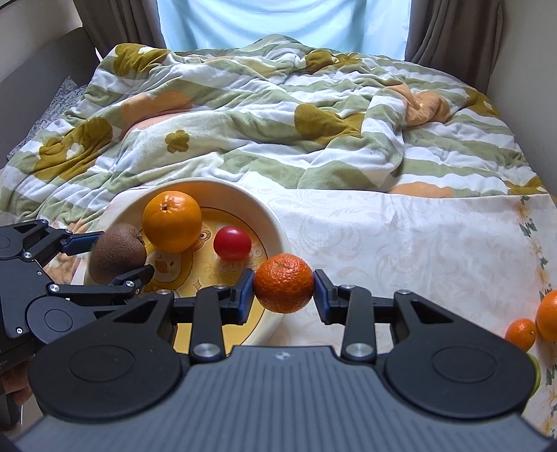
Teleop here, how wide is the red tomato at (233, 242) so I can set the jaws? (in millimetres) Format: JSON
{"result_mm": 32}
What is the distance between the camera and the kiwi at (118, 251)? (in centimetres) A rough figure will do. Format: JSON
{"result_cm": 18}
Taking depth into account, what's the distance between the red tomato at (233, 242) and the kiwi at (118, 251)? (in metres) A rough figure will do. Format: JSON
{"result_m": 0.10}
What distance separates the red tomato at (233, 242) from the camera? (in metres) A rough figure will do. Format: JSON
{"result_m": 0.21}
